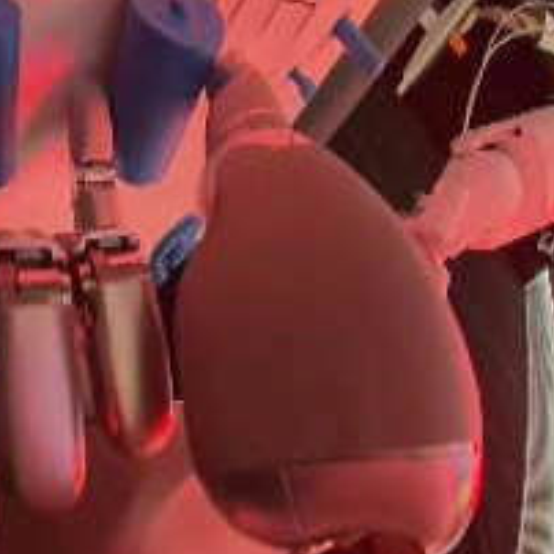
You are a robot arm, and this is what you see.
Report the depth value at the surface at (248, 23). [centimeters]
Close to 14.7 centimeters.
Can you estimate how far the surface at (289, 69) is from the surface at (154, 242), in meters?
Looks like 0.171 meters.
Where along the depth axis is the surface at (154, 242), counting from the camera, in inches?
Depth: 12.7 inches.
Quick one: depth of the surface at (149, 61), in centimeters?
Roughly 9.7 centimeters from the viewpoint.
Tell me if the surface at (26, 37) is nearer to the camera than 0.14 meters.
yes
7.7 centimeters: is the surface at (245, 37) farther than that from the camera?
yes
